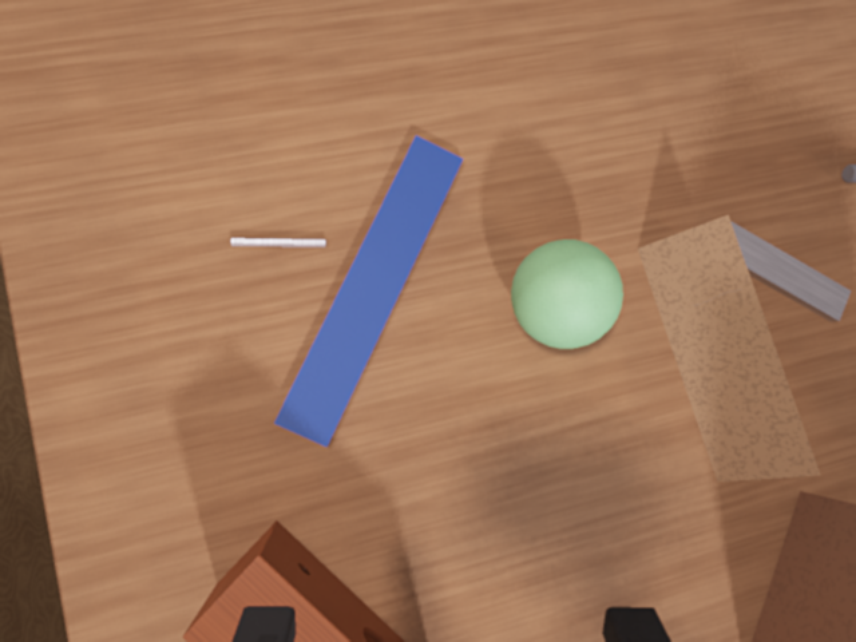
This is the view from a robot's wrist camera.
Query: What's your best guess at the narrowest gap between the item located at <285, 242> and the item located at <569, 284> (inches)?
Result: Approx. 4.0 inches.
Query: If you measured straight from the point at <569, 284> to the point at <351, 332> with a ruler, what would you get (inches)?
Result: Approx. 4.5 inches.
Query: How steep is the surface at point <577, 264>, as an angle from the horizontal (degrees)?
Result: Approx. 24°.
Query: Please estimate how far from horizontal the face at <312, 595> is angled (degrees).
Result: Approx. 89°.
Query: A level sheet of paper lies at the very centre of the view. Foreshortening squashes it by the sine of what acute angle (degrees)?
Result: Approx. 80°.
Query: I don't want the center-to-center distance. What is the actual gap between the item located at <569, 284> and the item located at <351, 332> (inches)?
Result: Approx. 2.1 inches.
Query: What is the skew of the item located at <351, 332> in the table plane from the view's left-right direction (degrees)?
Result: Approx. 65°.
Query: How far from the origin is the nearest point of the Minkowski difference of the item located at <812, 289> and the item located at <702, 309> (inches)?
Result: Approx. 0.5 inches.
